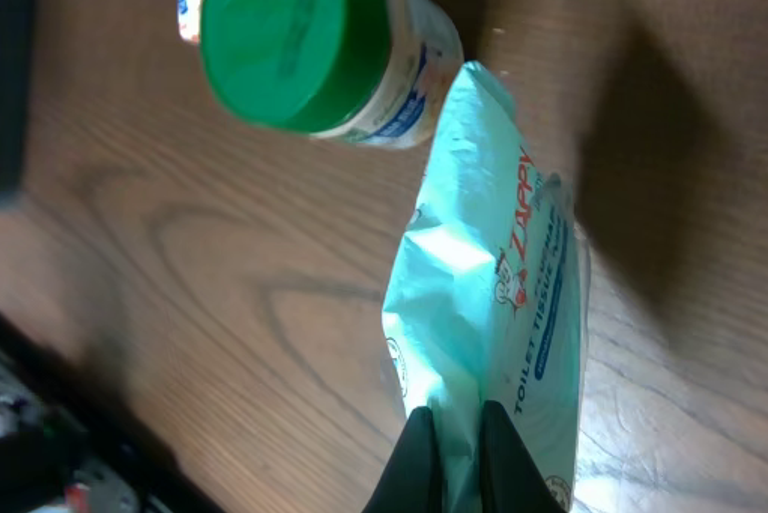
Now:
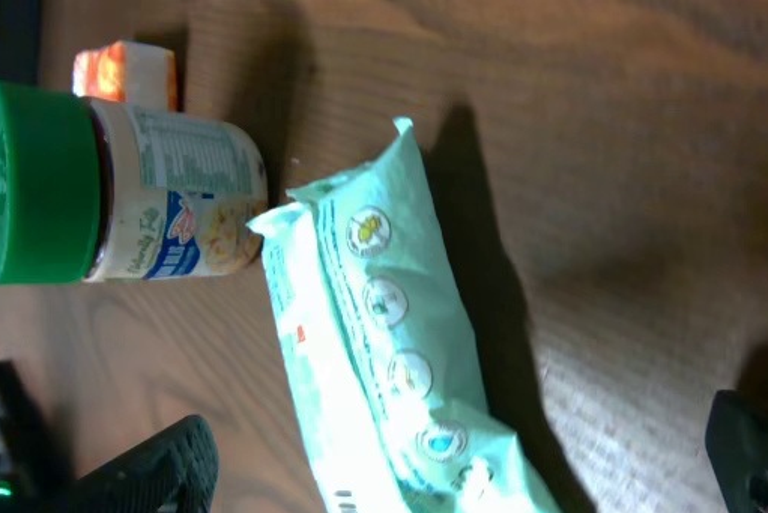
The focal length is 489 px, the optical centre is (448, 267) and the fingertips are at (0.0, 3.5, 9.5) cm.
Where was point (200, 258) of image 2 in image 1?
[420, 117]
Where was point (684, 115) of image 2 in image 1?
out of view
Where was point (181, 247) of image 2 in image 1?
[415, 102]
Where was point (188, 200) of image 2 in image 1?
[430, 55]
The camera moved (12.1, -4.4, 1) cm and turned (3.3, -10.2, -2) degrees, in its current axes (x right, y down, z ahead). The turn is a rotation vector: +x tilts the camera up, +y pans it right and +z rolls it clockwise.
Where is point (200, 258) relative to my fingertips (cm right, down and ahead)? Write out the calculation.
In image 1: (420, 117)
Lens distortion: small
With the camera's turn undone = (420, 117) rotated by (-3.3, 10.2, 2) degrees = (512, 147)
Parallax in x = 512 - 200 = 312 px
Pixels from centre = 512 - 448 = 64 px
Depth = (focal length * move right - pixels from centre * move ahead) / parallax = (489 * 12.1 - 64 * 1) / 312 = (5916.9 - 64) / 312 = 5852.9 / 312 = 18.8 cm
Right of the camera = (x - centre x) * depth / focal length = (200 - 448) * 18.8 / 489 = -9.5 cm
Down from the camera = (y - centre y) * depth / focal length = (258 - 267) * 18.8 / 489 = -0.3 cm
Offset = (right, down, depth) - fingertips = (-9.5, -0.3, 18.8) - (0.0, 3.5, 9.5) = (-9.5, -3.8, 9.3) cm
Between the fingers? no
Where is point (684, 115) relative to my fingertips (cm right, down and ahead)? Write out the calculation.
In image 1: out of view, so can't triangulate
Depth ~ 10.4 cm
Right of the camera = (x - centre x) * depth / focal length = (684 - 448) * 10.4 / 489 = 5.0 cm
Down from the camera = (y - centre y) * depth / focal length = (115 - 267) * 10.4 / 489 = -3.2 cm
Offset = (right, down, depth) - fingertips = (5.0, -3.2, 10.4) - (0.0, 3.5, 9.5) = (5.0, -6.7, 0.9) cm
Between the fingers? no
